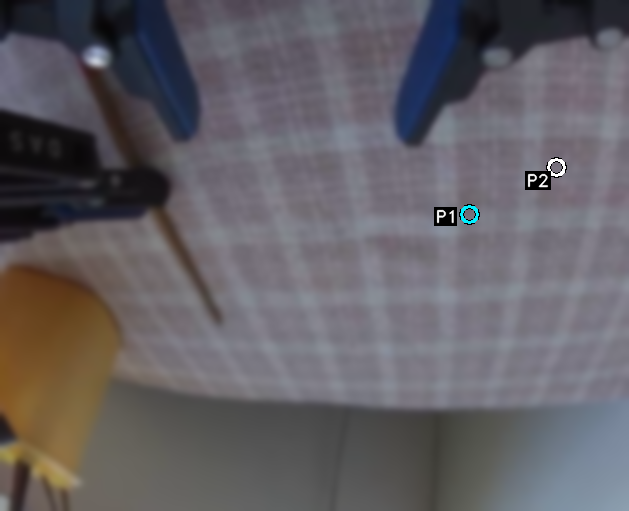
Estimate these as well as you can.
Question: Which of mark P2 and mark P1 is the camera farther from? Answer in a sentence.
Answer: That's mark P1.

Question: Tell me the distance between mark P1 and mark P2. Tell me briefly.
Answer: About 4.7 centimetres, straight-line.

